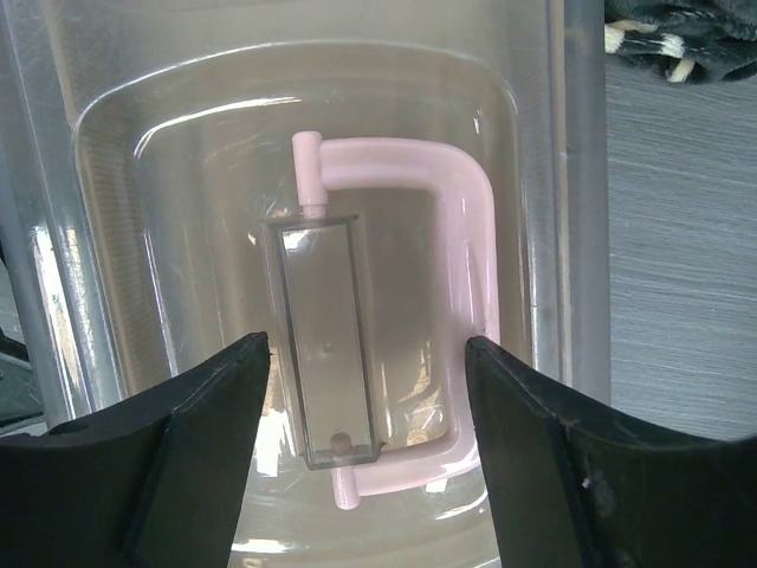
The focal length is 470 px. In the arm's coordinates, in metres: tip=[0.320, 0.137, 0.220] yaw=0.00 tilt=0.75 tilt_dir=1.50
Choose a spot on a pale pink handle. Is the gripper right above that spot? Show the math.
Pale pink handle: at (438, 168)
Where the gripper would land: (365, 345)
Gap right in the picture ~ 0.021 m
Gap up in the picture ~ 0.055 m
Picture right, in the arm's axes = (cos(yaw), sin(yaw)) = (cos(0.00), sin(0.00)) = (1.000, 0.000)
Picture up, in the arm's axes = (-sin(yaw), cos(yaw)) = (0.000, 1.000)
Move = gap right * picture right + gap up * picture up = 0.021 * (1.000, 0.000) + 0.055 * (0.000, 1.000) = (0.021, 0.055) m
Goal = tip + move = (0.320, 0.137) + (0.021, 0.055) = (0.341, 0.192) m
Distance to move = sqrt(0.021**2 + 0.055**2) = 0.059 m
Lined up (within 0.02 m)? 0.059 >= 0.02, so no
